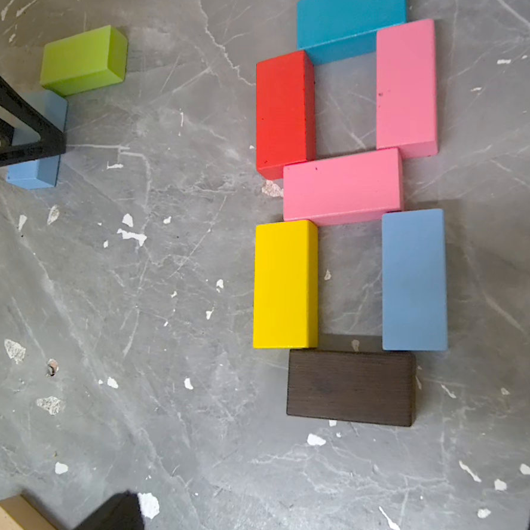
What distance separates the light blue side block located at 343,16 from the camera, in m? 0.212
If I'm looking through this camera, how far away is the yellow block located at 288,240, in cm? 20.3
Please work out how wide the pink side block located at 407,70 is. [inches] 1.1
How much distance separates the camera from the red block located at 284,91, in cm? 21.6
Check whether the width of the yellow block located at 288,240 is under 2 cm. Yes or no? No
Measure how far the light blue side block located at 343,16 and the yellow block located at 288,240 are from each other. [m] 0.114
